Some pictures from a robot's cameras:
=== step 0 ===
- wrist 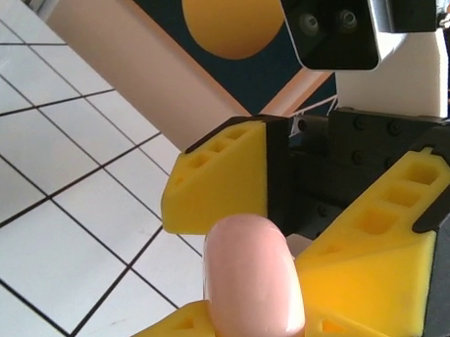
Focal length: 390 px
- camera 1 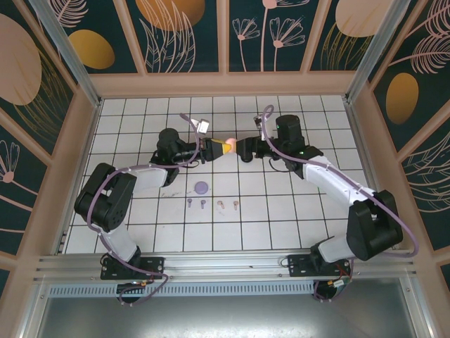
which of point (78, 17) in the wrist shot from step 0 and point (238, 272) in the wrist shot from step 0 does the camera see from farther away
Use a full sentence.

Between point (78, 17) in the wrist shot from step 0 and point (238, 272) in the wrist shot from step 0, the object deeper in the scene is point (78, 17) in the wrist shot from step 0.

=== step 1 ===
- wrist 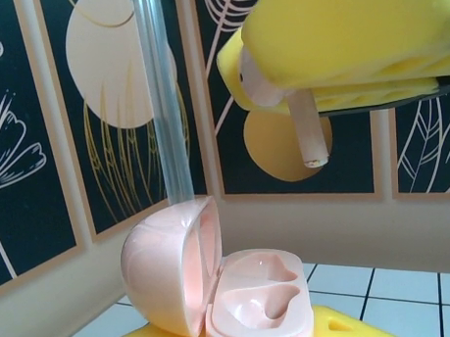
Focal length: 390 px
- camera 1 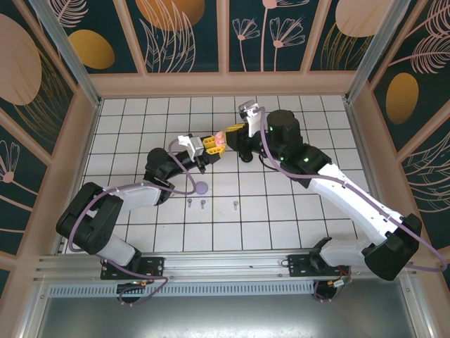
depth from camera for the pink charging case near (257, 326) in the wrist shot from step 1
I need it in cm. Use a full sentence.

The pink charging case near (257, 326) in the wrist shot from step 1 appears at a camera distance of 7.0 cm.

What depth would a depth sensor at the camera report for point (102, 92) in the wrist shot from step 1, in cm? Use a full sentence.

Relative to the camera, point (102, 92) in the wrist shot from step 1 sits at a depth of 70.4 cm.

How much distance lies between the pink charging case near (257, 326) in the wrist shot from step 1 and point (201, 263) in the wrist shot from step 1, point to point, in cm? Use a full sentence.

The actual distance between the pink charging case near (257, 326) in the wrist shot from step 1 and point (201, 263) in the wrist shot from step 1 is close to 1.7 cm.

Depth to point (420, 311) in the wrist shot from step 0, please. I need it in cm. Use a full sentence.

The distance between the lens and point (420, 311) in the wrist shot from step 0 is 9.7 cm.

